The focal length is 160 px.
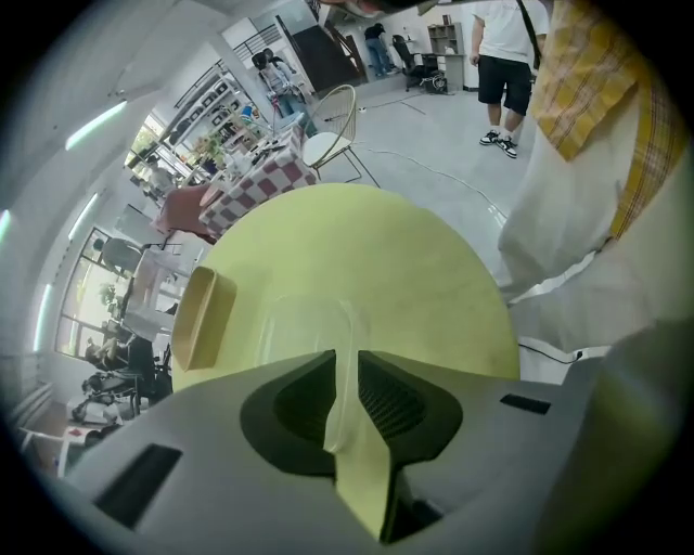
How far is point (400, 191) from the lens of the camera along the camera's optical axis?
1182mm

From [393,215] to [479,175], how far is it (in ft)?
4.79

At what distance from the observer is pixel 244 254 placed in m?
0.28

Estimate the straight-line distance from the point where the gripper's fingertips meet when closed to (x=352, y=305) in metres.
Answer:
0.07

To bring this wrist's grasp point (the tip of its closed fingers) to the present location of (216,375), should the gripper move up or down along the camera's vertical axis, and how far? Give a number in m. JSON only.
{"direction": "down", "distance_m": 0.110}

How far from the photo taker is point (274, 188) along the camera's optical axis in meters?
0.68

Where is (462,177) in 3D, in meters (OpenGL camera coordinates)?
(0.902, 0.777, -1.029)

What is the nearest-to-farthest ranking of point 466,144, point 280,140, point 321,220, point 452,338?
1. point 452,338
2. point 321,220
3. point 280,140
4. point 466,144

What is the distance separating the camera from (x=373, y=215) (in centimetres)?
21.1

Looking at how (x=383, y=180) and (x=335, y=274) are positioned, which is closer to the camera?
(x=335, y=274)

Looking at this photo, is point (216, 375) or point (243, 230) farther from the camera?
point (243, 230)

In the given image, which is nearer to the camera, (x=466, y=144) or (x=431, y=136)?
(x=466, y=144)

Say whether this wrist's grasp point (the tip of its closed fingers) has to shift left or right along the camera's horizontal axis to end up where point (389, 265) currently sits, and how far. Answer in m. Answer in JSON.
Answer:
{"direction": "right", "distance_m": 0.038}

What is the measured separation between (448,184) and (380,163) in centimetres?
68.5

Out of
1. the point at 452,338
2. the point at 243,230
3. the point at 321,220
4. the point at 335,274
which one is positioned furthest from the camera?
the point at 243,230

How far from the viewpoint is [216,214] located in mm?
685

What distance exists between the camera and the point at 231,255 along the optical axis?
291 millimetres

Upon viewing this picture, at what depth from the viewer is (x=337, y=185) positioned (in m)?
0.26

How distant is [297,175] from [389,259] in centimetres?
70.0

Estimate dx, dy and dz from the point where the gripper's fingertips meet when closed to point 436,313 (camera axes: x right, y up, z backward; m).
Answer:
(0.077, 0.016, -0.034)

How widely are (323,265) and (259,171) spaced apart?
2.227ft

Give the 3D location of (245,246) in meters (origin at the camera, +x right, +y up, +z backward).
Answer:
(-0.197, 0.055, -0.283)

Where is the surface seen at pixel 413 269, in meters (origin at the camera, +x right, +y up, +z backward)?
(0.070, 0.006, -0.168)

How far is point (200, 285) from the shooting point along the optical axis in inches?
10.03

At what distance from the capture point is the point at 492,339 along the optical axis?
0.12 metres

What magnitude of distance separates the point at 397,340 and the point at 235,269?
11.46 inches

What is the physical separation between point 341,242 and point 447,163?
156.2cm
